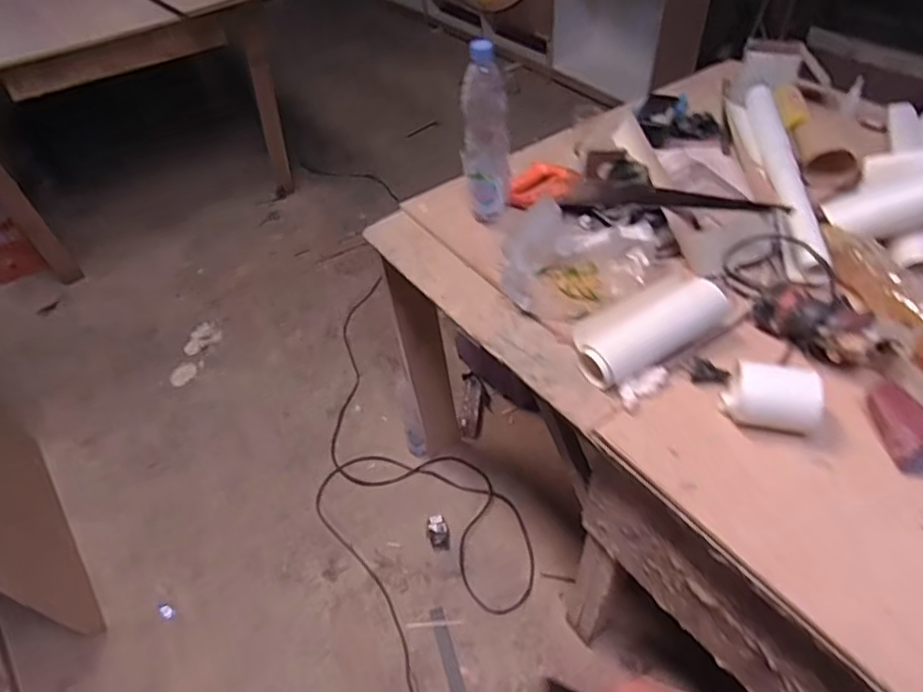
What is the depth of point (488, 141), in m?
1.087
